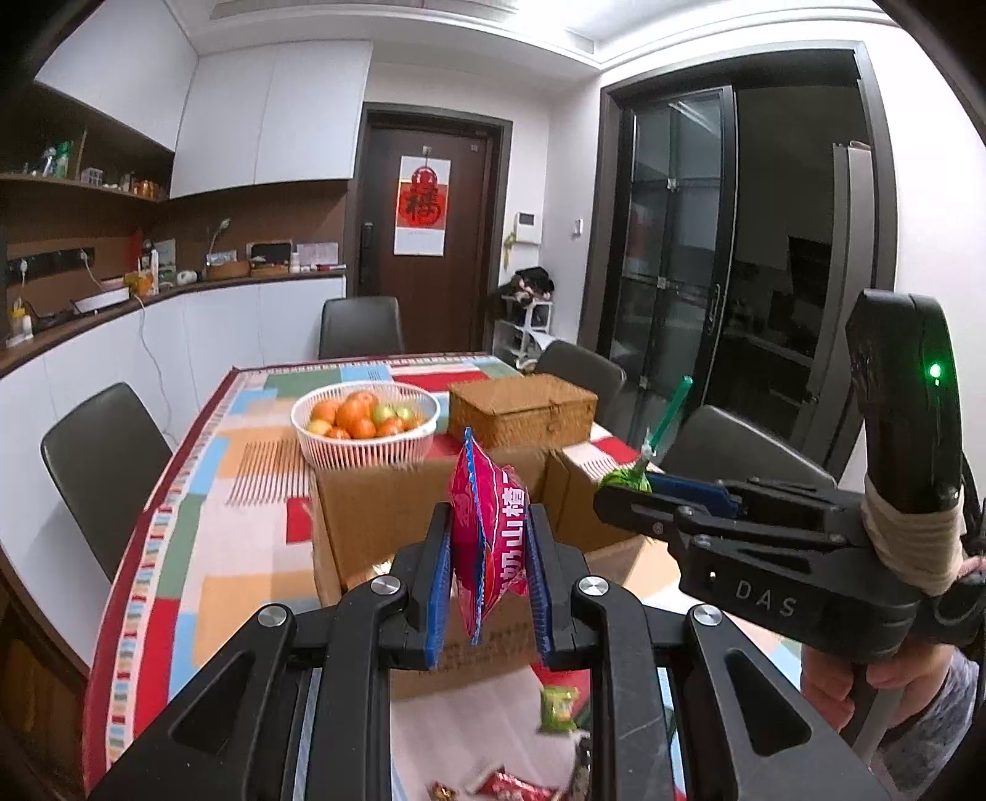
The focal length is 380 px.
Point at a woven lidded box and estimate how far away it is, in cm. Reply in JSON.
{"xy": [524, 409], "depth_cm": 61.7}
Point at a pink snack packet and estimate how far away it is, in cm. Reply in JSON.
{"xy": [487, 528], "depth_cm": 9.8}
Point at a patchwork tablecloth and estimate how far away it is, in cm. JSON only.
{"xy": [202, 555], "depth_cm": 34.5}
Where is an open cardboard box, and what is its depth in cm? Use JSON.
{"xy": [381, 511], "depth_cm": 32.7}
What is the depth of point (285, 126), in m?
1.244
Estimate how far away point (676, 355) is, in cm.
157.7
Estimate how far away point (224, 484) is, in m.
0.480
